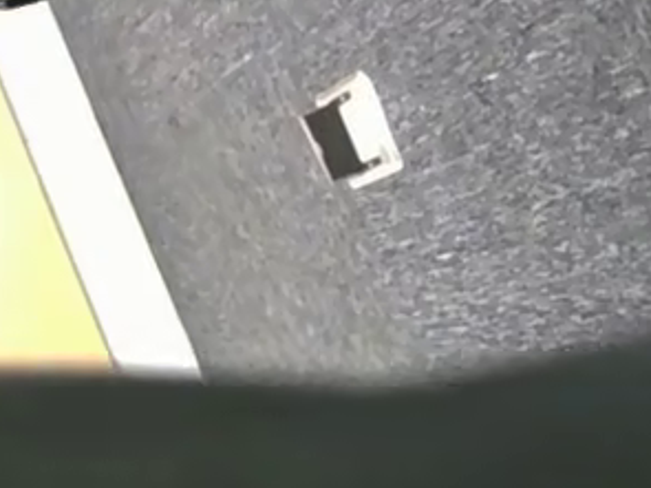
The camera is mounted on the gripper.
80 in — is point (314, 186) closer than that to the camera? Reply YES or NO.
YES

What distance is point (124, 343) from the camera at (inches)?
about 63.5 in

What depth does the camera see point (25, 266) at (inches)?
about 62.0 in

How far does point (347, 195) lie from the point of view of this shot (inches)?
about 42.8 in

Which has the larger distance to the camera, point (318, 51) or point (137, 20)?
point (137, 20)

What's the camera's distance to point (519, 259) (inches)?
about 35.8 in

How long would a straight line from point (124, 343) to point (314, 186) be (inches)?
about 24.3 in

